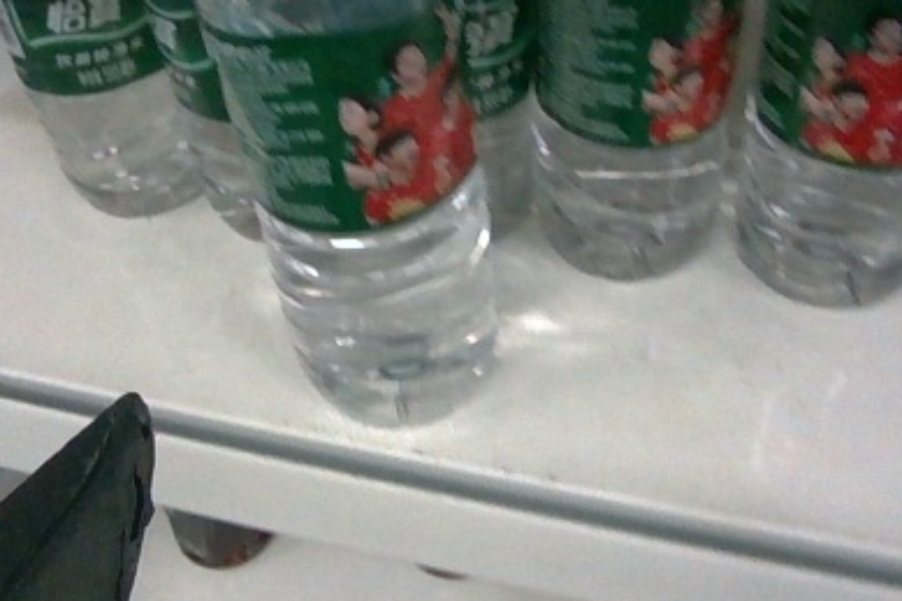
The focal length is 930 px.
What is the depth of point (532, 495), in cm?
26.8
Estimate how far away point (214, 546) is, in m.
0.562
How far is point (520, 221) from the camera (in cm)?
33.9
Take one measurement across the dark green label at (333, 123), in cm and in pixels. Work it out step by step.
Actual size: about 5.5 cm
Endpoints: (239, 132), (472, 112)
Size in the image = sqrt((472 - 239)^2 + (132 - 112)^2) = 234 px
